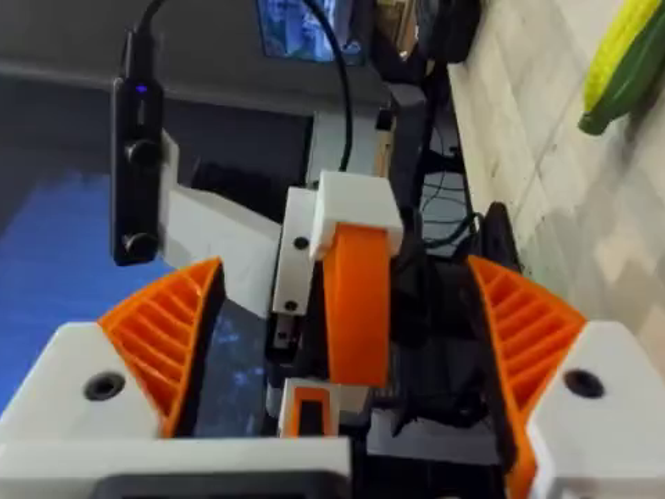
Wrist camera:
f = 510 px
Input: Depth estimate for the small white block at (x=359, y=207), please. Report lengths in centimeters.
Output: about 21.6 cm
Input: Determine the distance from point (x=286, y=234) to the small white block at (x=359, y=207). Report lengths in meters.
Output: about 0.062 m
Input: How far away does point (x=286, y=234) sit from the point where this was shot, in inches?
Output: about 10.5 in
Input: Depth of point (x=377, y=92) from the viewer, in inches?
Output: about 110.9 in
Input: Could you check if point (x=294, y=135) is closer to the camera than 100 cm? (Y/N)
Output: N
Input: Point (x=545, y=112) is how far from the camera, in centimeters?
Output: about 41.4 cm
